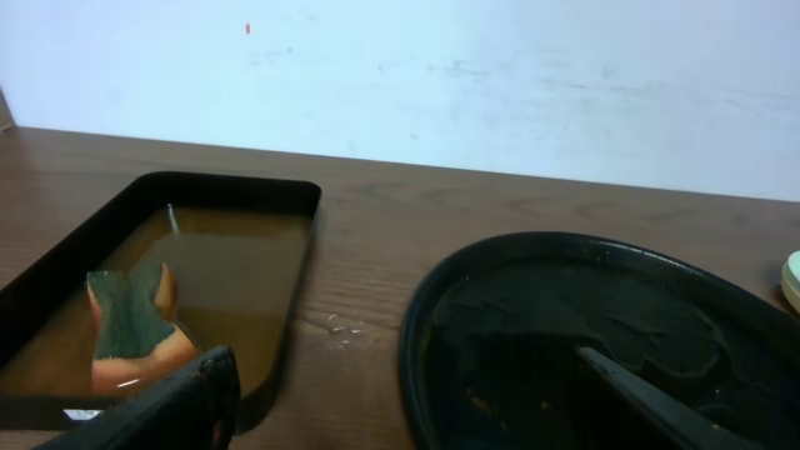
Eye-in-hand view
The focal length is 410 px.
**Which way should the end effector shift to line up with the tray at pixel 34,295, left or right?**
Left.

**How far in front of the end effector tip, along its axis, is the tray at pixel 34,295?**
161 millimetres.

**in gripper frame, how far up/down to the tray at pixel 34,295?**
97 millimetres down.

